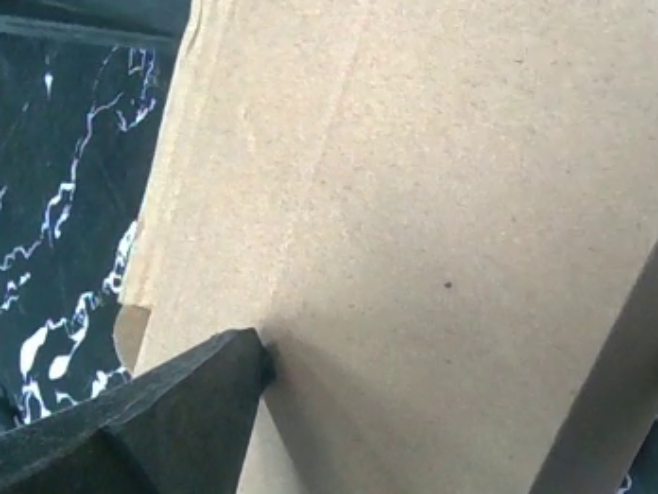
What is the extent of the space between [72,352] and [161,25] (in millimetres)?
147

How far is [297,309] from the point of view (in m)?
0.15

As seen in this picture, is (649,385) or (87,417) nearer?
(87,417)

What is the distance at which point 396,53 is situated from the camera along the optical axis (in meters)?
0.13

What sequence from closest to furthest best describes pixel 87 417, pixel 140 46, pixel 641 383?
pixel 87 417 < pixel 641 383 < pixel 140 46

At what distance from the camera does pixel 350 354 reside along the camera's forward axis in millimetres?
141

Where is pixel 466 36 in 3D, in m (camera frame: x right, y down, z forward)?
(0.021, -0.031, 0.122)

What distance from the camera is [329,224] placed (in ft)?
0.47

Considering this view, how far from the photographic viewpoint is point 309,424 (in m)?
0.15

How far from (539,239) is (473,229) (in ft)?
0.04

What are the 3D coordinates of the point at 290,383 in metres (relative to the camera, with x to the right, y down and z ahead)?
(-0.006, 0.024, 0.151)

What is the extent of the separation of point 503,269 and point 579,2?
40 millimetres

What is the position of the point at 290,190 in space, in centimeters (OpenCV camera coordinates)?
(-0.6, -1.0, 14.9)

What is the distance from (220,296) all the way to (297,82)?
0.04m

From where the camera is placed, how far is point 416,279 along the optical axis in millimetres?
131

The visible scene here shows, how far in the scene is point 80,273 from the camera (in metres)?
0.30

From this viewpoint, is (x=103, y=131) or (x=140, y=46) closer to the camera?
(x=140, y=46)

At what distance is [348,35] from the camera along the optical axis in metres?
0.14

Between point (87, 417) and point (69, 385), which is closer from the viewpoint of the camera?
point (87, 417)

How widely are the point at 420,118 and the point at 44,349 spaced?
233 millimetres

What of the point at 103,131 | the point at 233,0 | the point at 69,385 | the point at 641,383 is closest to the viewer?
the point at 641,383

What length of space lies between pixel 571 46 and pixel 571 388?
0.05 m

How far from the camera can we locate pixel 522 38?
0.379 feet
